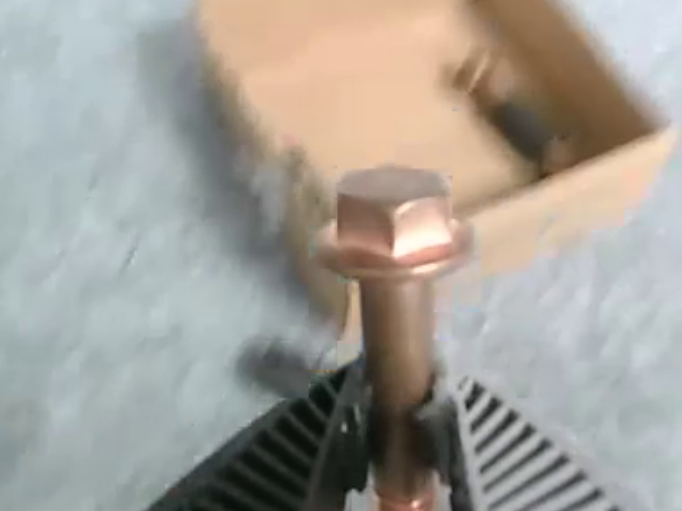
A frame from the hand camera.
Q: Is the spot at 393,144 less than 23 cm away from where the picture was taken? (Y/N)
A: N
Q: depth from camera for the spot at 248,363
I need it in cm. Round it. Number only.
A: 32
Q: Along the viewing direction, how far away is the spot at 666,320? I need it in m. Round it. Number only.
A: 0.34
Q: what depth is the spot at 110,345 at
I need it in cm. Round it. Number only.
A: 32
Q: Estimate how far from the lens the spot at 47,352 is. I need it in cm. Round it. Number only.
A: 32
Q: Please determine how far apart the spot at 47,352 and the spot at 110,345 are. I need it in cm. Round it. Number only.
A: 2
